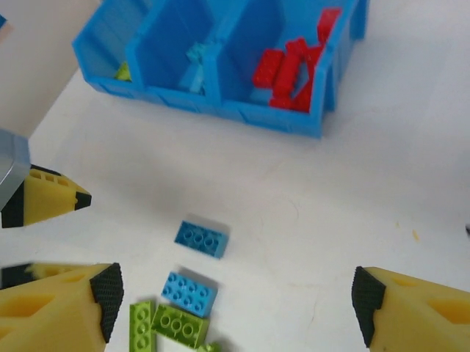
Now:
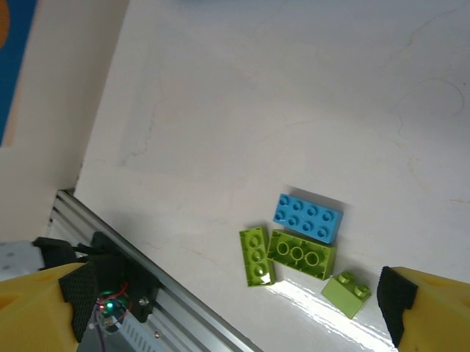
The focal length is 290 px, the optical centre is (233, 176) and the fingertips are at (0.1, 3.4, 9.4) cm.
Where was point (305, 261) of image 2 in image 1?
[182, 332]
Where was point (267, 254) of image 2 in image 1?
[151, 326]
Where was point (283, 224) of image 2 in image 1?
[168, 298]
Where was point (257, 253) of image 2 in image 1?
[143, 325]
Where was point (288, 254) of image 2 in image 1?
[169, 327]
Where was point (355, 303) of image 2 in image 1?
out of view
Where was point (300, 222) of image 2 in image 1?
[182, 296]
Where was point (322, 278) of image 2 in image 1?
[193, 347]
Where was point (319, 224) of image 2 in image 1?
[197, 299]
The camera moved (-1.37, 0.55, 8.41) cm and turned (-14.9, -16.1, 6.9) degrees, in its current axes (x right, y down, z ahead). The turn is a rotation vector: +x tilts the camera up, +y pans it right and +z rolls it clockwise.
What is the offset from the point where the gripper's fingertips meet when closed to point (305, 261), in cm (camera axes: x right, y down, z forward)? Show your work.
Match in image 1: (182, 332)
Lens distortion: small
Without the rotation = (182, 332) rotated by (14.9, 16.1, -6.9) degrees = (278, 244)
Disparity in x = 278 − 305 = -27 px
Pixels from centre = 278 − 233 = 45 px
Depth = (focal length × move right − pixels from centre × move ahead) / disparity = (290 × (-1.37) − 45 × 8.41) / (-27) = (-397.3 − 378.45) / (-27) = -775.75 / (-27) = 28.7 cm
Right of the camera = (x − centre x) × depth / focal length = (305 − 233) × 28.7 / 290 = 7.1 cm
Down from the camera = (y − centre y) × depth / focal length = (261 − 176) × 28.7 / 290 = 8.4 cm
Offset = (right, down, depth) − fingertips = (7.1, 8.4, 28.7) − (0.1, 3.4, 9.4) = (7.0, 5.0, 19.3) cm
If I closed now, would that point be between the fingertips? no
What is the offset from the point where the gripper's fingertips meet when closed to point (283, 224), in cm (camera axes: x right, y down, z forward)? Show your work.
Match in image 1: (168, 298)
Lens distortion: small
Without the rotation = (168, 298) rotated by (14.9, 16.1, -6.9) degrees = (262, 216)
Disparity in x = 262 − 283 = -21 px
Pixels from centre = 262 − 233 = 29 px
Depth = (focal length × move right − pixels from centre × move ahead) / disparity = (290 × (-1.37) − 29 × 8.41) / (-21) = (-397.3 − 243.89) / (-21) = -641.19 / (-21) = 30.5 cm
Right of the camera = (x − centre x) × depth / focal length = (283 − 233) × 30.5 / 290 = 5.3 cm
Down from the camera = (y − centre y) × depth / focal length = (224 − 176) × 30.5 / 290 = 5.0 cm
Offset = (right, down, depth) − fingertips = (5.3, 5.0, 30.5) − (0.1, 3.4, 9.4) = (5.2, 1.6, 21.1) cm
If I closed now, would that point be between the fingertips? no
